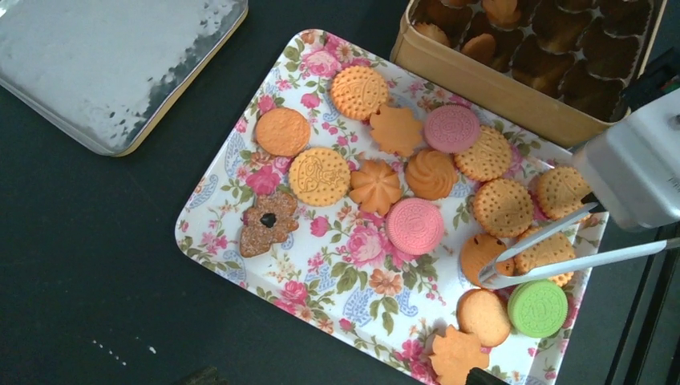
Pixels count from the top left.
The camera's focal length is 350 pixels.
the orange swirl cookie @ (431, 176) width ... 0.040 m
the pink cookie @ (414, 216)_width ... 0.045 m
